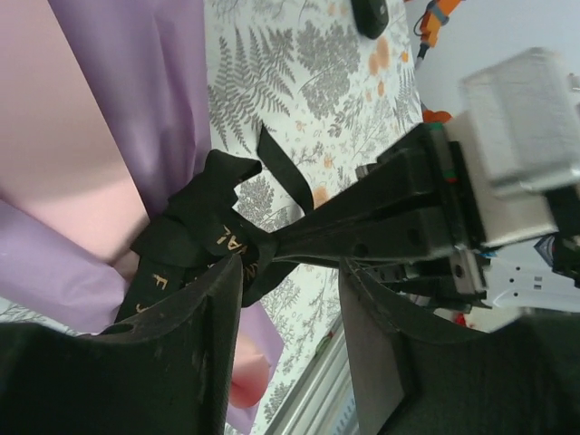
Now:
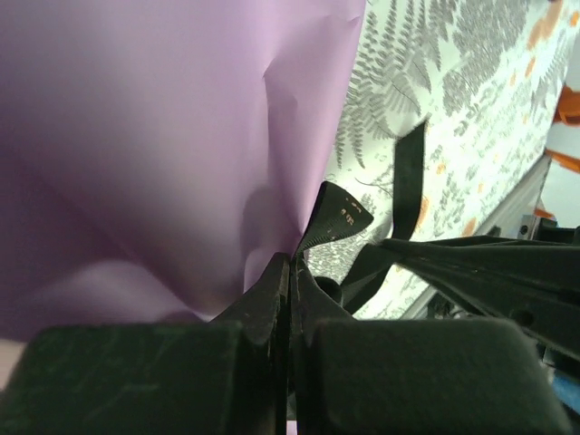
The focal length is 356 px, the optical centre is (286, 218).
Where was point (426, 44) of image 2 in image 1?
[276, 62]
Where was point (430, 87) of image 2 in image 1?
[291, 94]
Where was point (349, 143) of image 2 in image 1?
[230, 131]
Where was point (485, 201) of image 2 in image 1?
hidden
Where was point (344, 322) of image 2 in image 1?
on the gripper
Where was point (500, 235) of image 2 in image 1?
hidden
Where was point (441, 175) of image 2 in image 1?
[331, 169]
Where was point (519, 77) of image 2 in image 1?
[374, 95]
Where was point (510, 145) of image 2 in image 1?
hidden
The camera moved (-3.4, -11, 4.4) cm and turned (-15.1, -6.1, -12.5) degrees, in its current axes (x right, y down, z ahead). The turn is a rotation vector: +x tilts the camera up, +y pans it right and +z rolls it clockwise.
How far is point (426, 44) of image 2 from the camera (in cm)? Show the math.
Match in image 1: (276, 62)
Lens distortion: small
Corrected for the turn = (276, 62) rotated by (15.1, 6.1, 12.5) degrees = (367, -63)
Disparity in y = -63 - 44 = -107 px
Pixels from centre = -63 - 218 = -281 px
Depth = (focal length × move down - pixels from centre × move ahead) / disparity = (356 × (-11) - (-281) × 4.4) / (-107) = (-3916 - (-1236.4)) / (-107) = -2679.6 / (-107) = 25.0 cm
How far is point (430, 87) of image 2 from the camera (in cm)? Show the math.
Match in image 1: (291, 94)
Lens distortion: small
Corrected for the turn = (291, 94) rotated by (15.1, 6.1, 12.5) degrees = (375, -17)
Disparity in y = -17 - 87 = -104 px
Pixels from centre = -17 - 218 = -235 px
Depth = (focal length × move down - pixels from centre × move ahead) / disparity = (356 × (-11) - (-235) × 4.4) / (-104) = (-3916 - (-1034)) / (-104) = -2882 / (-104) = 27.7 cm
